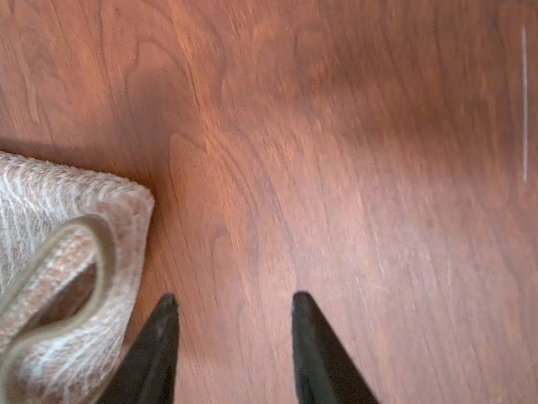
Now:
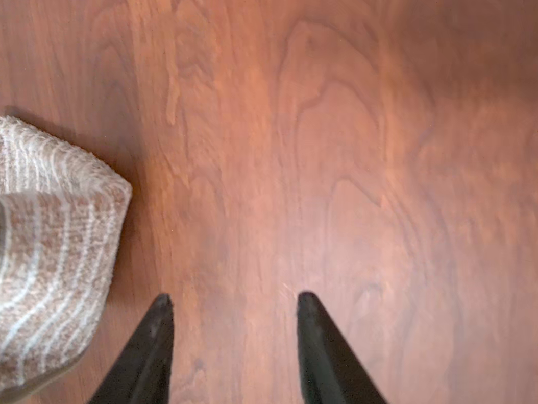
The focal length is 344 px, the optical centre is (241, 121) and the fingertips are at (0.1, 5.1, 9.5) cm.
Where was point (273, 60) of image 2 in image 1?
[95, 36]
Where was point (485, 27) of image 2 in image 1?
out of view
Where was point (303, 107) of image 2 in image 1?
[127, 72]
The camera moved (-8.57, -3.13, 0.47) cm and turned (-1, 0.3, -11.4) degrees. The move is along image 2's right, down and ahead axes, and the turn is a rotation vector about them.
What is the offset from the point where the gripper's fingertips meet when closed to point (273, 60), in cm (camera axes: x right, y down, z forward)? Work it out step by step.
In image 1: (95, 36)
Lens distortion: small
With the camera's turn undone = (95, 36) rotated by (1, -0.3, 11.4) degrees = (113, 2)
Parallax in x = 113 − 273 = -160 px
Pixels from centre = 113 − 241 = -128 px
Depth = (focal length × move right − pixels from centre × move ahead) / parallax = (344 × (-8.57) − (-128) × 0.47) / (-160) = (-2948.08 − (-60.16)) / (-160) = -2887.92 / (-160) = 18.0 cm
Right of the camera ≈ 1.7 cm
Down from the camera ≈ -3.0 cm
Offset = (right, down, depth) − fingertips = (1.7, -3.0, 18.0) − (0.1, 5.1, 9.5) = (1.6, -8.1, 8.5) cm
Between the fingers? no
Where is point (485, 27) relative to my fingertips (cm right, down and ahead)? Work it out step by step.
In image 1: out of view, so can't triangulate
Estimated depth ≈ 13.5 cm
Right of the camera ≈ 9.6 cm
Down from the camera ≈ -3.4 cm
Offset = (right, down, depth) − fingertips = (9.6, -3.4, 13.5) − (0.1, 5.1, 9.5) = (9.5, -8.5, 4.0) cm
Between the fingers? no
